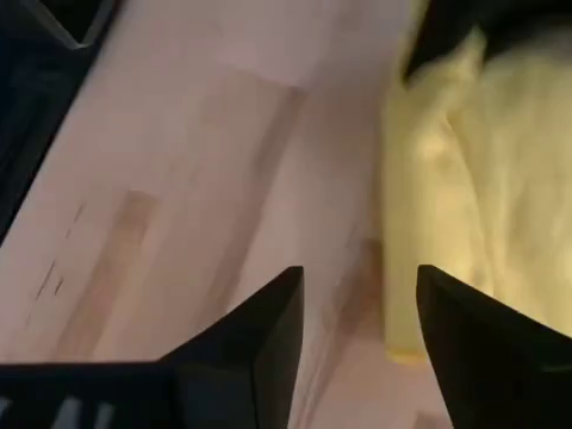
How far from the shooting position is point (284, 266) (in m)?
0.16

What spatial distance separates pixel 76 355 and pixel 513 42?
8.96 inches

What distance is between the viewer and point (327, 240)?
0.546ft

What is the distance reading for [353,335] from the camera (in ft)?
0.52

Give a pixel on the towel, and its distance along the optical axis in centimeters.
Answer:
(536,204), 16.2 centimeters

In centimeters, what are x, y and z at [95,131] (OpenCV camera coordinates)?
(-8.2, -3.6, 17.7)

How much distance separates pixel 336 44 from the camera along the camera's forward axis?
18.4cm

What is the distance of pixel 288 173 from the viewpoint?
0.566 feet

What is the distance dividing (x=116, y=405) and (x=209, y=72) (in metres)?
0.17

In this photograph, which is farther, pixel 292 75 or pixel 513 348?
pixel 292 75

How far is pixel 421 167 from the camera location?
15.7 cm

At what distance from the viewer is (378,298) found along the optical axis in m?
0.16

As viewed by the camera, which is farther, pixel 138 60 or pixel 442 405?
pixel 138 60

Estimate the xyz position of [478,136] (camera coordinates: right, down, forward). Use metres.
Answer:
(0.086, -0.035, 0.165)

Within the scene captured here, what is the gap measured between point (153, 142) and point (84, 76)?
4.3 cm

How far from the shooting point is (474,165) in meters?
0.16

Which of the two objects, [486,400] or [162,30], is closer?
[486,400]
